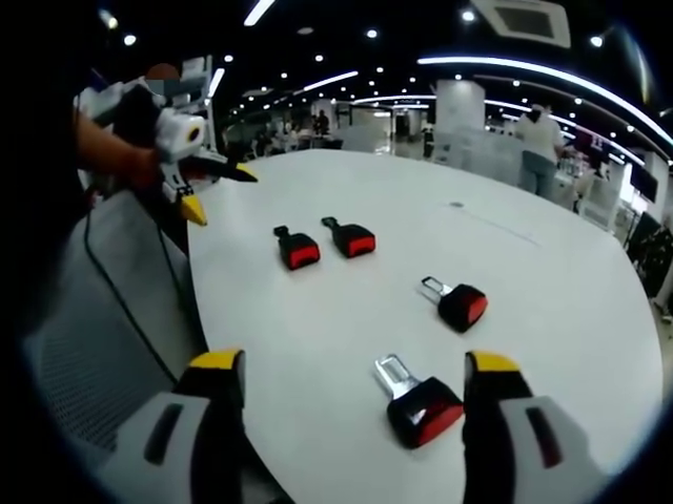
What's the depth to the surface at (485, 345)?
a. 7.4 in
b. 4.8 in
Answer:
a. 7.4 in
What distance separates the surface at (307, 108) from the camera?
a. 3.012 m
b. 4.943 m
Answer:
b. 4.943 m
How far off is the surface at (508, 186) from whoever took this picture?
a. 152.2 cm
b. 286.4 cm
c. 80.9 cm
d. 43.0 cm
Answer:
c. 80.9 cm
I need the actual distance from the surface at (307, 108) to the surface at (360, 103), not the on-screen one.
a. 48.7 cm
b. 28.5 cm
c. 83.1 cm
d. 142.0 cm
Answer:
d. 142.0 cm
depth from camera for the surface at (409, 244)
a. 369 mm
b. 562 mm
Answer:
a. 369 mm
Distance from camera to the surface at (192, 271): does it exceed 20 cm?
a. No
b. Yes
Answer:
b. Yes
